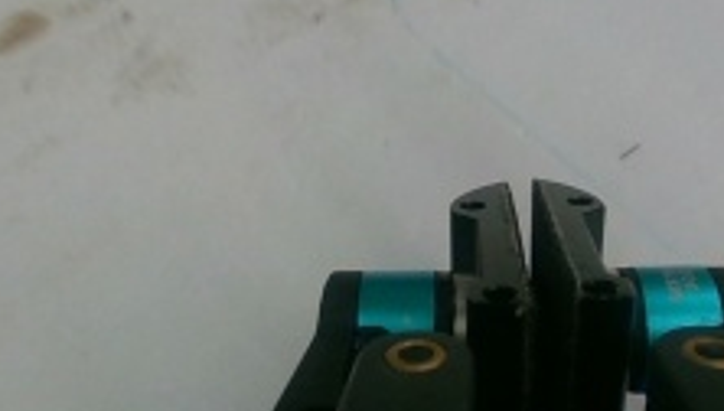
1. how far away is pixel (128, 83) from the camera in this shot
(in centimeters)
18.8cm.
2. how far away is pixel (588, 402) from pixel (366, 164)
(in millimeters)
91mm.
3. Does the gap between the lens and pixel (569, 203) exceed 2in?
Yes.
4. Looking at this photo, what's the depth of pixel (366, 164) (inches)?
6.4in.
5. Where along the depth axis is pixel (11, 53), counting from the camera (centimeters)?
20.0cm.
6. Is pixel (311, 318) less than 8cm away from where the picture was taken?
No.
